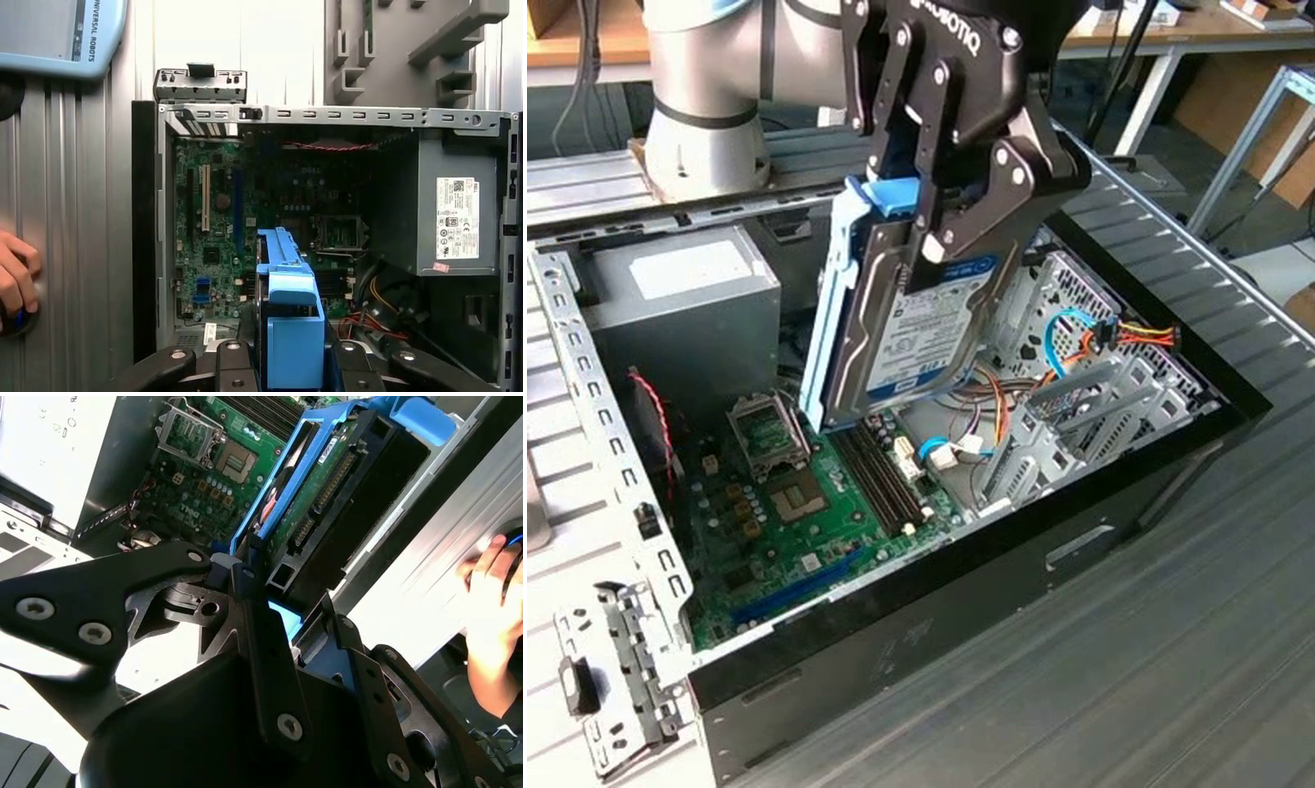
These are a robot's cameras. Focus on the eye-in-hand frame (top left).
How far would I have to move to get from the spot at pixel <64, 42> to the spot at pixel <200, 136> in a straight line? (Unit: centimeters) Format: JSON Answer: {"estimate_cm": 20}
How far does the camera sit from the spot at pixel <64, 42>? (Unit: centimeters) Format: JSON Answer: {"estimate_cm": 40}
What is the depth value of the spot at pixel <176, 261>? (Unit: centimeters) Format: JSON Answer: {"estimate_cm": 43}
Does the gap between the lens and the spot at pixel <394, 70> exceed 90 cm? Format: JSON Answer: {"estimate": false}
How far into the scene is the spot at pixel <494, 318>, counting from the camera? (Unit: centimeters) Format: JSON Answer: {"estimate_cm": 31}
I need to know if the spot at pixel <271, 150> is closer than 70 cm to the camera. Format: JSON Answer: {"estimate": true}
